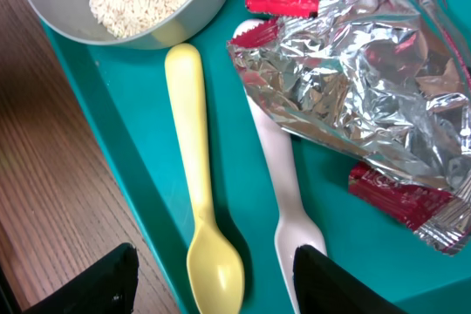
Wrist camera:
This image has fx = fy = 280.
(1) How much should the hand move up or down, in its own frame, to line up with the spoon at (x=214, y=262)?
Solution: Move the gripper 5.0cm down.
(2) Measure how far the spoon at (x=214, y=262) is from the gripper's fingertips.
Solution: Estimated at 6.9cm.
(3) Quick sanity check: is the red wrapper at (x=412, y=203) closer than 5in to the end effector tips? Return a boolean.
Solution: True
